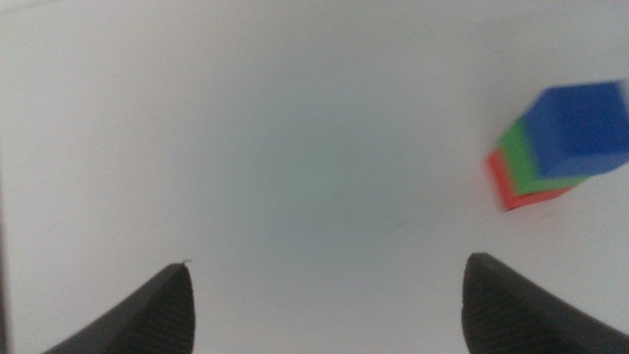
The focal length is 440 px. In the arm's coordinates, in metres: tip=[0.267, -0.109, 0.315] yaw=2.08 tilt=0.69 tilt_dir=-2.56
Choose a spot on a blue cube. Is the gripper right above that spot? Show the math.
Blue cube: at (577, 116)
Where the gripper would land: (348, 307)
Gap right in the picture ≈ 0.152 m
Gap up in the picture ≈ 0.105 m
Picture right, in the arm's axes = (cos(yaw), sin(yaw)) = (cos(2.08), sin(2.08)) = (-0.487, 0.873)
Picture up, in the arm's axes = (-sin(yaw), cos(yaw)) = (-0.873, -0.487)
Move = gap right · picture right + gap up · picture up = 0.152 · (-0.487, 0.873) + 0.105 · (-0.873, -0.487) = (-0.166, 0.082) m
New position = tip + move = (0.267, -0.109) + (-0.166, 0.082) = (0.101, -0.027) m
Distance to move = √((-0.166)² + 0.082²) = 0.185 m
Lined up (within 0.02 m)? 0.185 ≥ 0.02, so no
